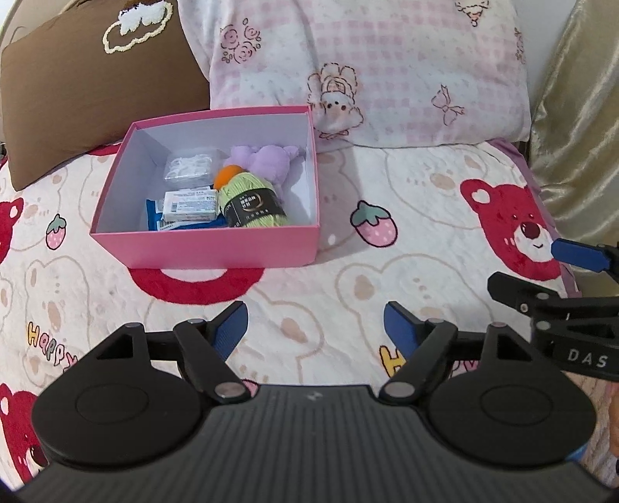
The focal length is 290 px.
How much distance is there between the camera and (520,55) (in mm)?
382

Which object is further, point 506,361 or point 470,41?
point 470,41

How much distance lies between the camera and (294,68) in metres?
0.393

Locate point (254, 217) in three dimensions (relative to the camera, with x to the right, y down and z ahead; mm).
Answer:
(-69, -25, 337)

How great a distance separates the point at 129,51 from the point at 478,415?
2.004 feet

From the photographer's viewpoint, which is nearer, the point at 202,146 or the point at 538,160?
the point at 202,146

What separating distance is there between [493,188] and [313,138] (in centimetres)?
35.7

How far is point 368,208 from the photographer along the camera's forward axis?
43.1 cm

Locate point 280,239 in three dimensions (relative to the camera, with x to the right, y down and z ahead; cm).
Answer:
(-3.5, 0.1, 31.3)

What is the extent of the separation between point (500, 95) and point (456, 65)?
4.50 inches

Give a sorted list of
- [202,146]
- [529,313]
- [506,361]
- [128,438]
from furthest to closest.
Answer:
[202,146], [529,313], [506,361], [128,438]

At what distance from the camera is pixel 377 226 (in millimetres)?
418

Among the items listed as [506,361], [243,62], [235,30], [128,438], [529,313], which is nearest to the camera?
[128,438]

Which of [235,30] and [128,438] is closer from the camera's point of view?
[128,438]

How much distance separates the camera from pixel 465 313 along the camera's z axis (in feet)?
1.141

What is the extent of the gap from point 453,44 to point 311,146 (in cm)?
33.5

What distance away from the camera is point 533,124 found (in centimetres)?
68.3

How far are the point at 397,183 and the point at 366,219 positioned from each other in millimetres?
92

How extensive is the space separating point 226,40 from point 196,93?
0.456ft

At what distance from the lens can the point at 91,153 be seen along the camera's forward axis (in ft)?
1.534

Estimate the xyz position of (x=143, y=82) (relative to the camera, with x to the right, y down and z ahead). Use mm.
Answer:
(-309, -285, 406)

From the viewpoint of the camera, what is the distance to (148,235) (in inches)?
11.27

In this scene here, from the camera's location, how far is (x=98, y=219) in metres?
0.293
